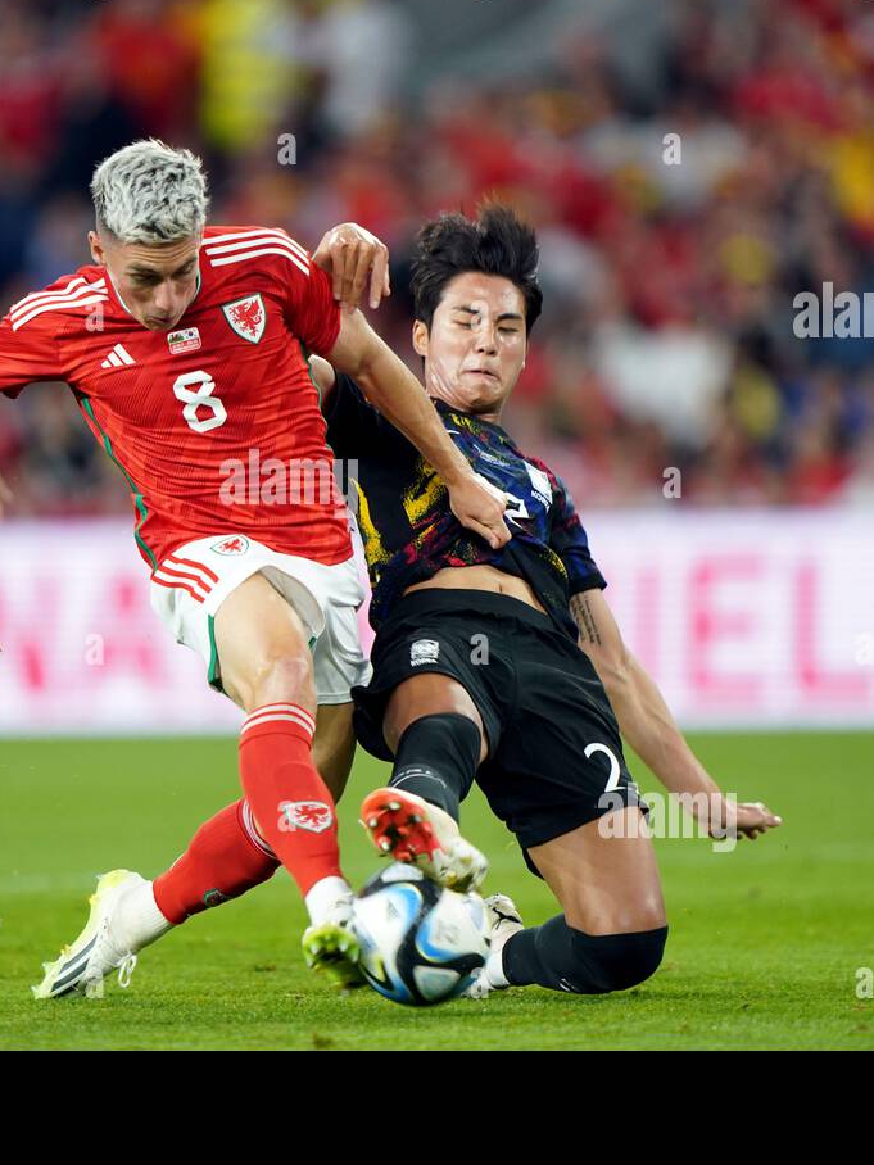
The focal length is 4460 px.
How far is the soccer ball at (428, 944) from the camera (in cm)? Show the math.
Opposite edges: (412, 866), (412, 1007)
Real size ≈ 27.5 cm
Size in pixels = 1007 − 866 = 141 px
Distance from the camera = focal length × real size / size in pixels = 4460 × 27.5 / 141 = 869.9 cm
